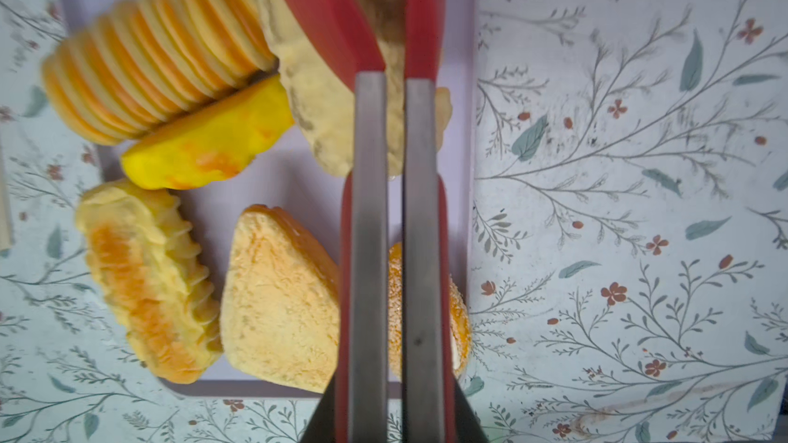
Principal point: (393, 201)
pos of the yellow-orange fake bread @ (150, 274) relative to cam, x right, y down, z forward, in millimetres (-163, 46, 208)
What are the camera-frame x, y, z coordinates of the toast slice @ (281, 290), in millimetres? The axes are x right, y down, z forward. (-73, 55, 202)
